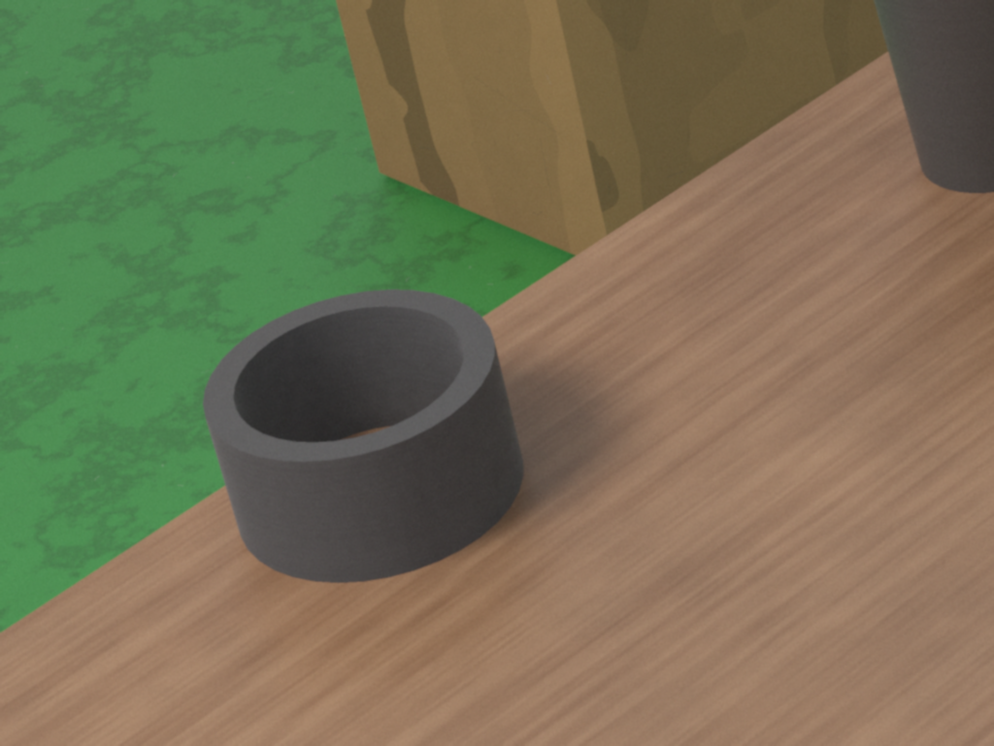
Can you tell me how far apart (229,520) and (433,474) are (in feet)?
0.299

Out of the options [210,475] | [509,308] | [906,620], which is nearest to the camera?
[906,620]

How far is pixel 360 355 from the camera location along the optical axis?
3.945 ft

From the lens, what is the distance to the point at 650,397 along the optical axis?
1201mm

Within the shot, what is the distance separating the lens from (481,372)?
1145 millimetres

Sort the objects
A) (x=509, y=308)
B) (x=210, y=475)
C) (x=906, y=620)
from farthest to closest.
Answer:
1. (x=210, y=475)
2. (x=509, y=308)
3. (x=906, y=620)

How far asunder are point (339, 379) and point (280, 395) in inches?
0.89

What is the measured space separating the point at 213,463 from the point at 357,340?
1352 millimetres

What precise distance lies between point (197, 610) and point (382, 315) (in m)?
0.118

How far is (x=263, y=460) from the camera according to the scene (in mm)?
1131

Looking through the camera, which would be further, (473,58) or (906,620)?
(473,58)

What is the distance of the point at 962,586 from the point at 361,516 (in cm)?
19.0

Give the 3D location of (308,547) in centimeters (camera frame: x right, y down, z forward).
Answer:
(-6.0, 5.5, 114.5)

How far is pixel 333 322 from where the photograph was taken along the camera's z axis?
1195mm

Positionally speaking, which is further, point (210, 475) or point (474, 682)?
point (210, 475)

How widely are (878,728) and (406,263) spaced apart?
5.561ft

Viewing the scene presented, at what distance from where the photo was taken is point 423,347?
119.3 cm

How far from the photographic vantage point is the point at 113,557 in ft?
8.102

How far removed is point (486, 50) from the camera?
2.618 m

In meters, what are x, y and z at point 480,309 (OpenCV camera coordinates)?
(-0.012, -0.046, 2.639)

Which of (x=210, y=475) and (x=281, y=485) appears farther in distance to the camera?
(x=210, y=475)

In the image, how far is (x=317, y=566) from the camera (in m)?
1.148

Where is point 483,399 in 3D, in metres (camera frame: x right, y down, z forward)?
(-0.004, 0.008, 1.142)
